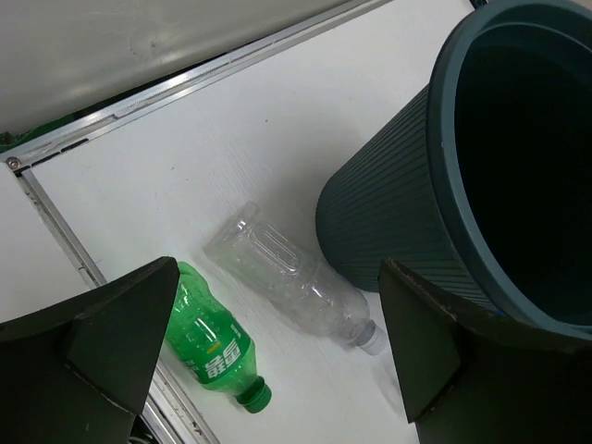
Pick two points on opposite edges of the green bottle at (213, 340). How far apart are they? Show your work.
Real span ≈ 5.8 cm
Opposite edges: (185, 363), (238, 322)
Span in pixels = √((238 − 185)² + (363 − 322)²) = 67 px
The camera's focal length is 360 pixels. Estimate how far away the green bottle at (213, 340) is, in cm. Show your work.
Depth = focal length × real span ÷ span in pixels = 360 × 5.8 ÷ 67 = 31.2 cm
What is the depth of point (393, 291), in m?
0.129
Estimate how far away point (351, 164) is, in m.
0.360
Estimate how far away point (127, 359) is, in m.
0.107
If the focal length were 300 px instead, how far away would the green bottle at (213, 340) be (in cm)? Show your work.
Depth = focal length × real span ÷ span in pixels = 300 × 5.8 ÷ 67 = 26.0 cm
